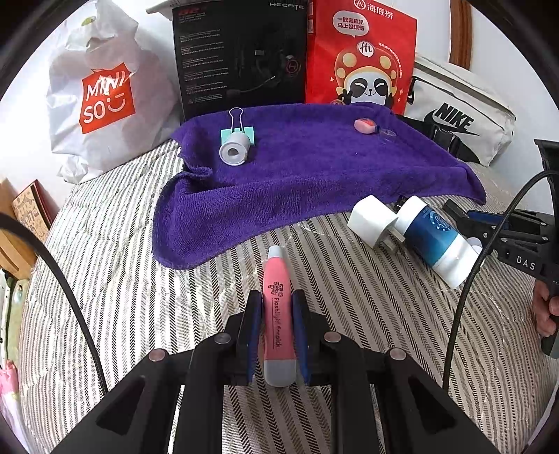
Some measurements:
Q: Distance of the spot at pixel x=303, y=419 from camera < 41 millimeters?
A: no
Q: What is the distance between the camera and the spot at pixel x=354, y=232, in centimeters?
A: The camera is 15.9 centimeters from the spot at pixel x=354, y=232.
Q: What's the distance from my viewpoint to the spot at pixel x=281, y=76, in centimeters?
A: Roughly 27.4 centimeters from the viewpoint.
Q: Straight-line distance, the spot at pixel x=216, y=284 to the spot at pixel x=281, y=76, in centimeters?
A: The distance is about 33.3 centimeters.
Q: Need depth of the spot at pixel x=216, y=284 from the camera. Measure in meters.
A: It's roughly 0.134 meters from the lens.
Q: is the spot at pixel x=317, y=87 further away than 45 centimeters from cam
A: no
